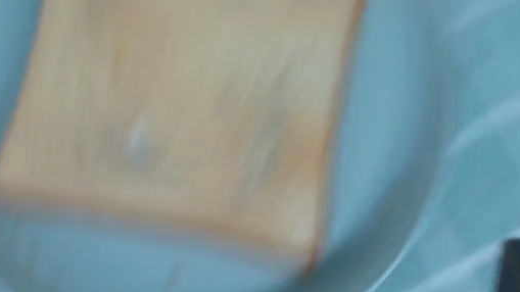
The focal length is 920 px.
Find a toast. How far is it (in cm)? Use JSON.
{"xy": [174, 125], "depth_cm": 29.5}
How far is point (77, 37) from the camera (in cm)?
29.7
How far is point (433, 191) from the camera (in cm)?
34.0
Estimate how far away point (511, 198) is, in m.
0.35
